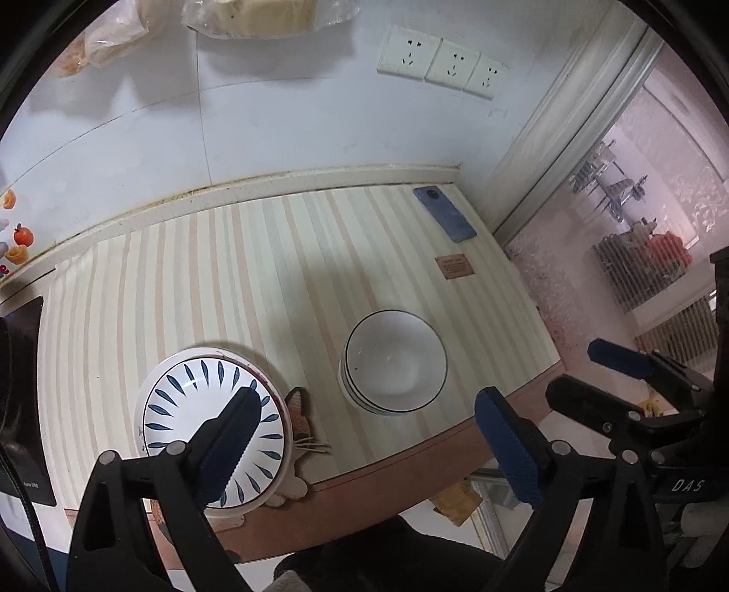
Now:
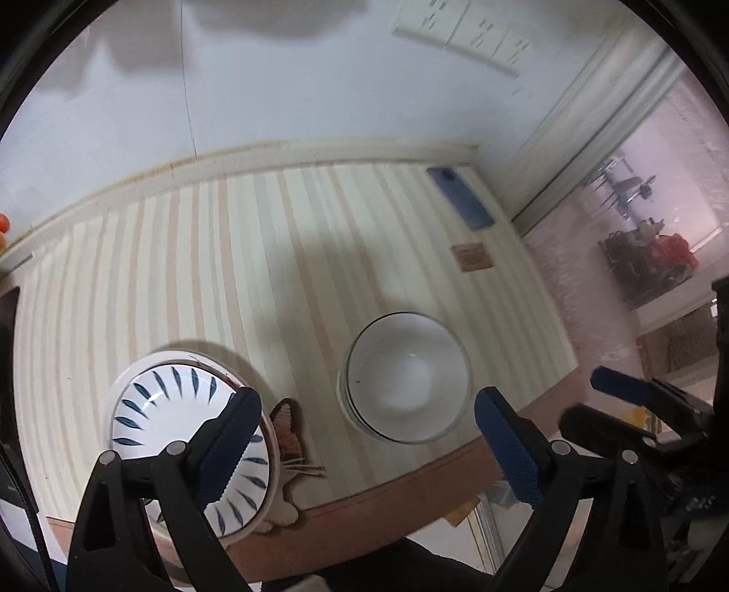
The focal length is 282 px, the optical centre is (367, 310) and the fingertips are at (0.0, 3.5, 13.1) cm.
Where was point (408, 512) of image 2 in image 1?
[405, 487]
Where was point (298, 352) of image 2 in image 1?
[306, 348]
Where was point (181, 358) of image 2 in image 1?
[208, 353]
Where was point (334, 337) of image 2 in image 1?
[336, 336]
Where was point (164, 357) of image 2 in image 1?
[193, 353]
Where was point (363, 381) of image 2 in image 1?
[360, 368]
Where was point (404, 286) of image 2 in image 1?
[394, 291]
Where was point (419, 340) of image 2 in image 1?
[406, 333]
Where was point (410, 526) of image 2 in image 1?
[408, 502]
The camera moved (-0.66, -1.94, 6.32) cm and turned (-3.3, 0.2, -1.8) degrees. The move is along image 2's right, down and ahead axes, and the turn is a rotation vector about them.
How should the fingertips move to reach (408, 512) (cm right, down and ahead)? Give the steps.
In image 1: (405, 487)
Lens distortion: too large to triangulate
Depth ~ 25.5 cm
Right of the camera ~ 4.7 cm
Down from the camera ~ 22.8 cm
Offset = (right, down, depth) - fingertips = (4.7, 22.8, 25.5) - (0.0, 3.5, 13.1) = (4.7, 19.3, 12.4) cm
Between the fingers? no
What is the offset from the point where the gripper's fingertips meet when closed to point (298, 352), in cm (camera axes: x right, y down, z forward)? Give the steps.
In image 1: (306, 348)
Lens distortion: small
Corrected for the turn = (306, 348) rotated by (3.3, -0.2, 1.8) degrees = (304, 330)
Shift in y = 330 - 352 = -22 px
Pixels from centre = 330 - 310 = 20 px
Depth = (focal length * move down - pixels from centre * move ahead) / shift = (282 * (-1.94) - 20 * 6.32) / (-22) = (-547.08 - 126.4) / (-22) = -673.48 / (-22) = 30.6 cm
Right of the camera ~ -7.7 cm
Down from the camera ~ 4.8 cm
Offset = (right, down, depth) - fingertips = (-7.7, 4.8, 30.6) - (0.0, 3.5, 13.1) = (-7.7, 1.3, 17.5) cm
Between the fingers? no
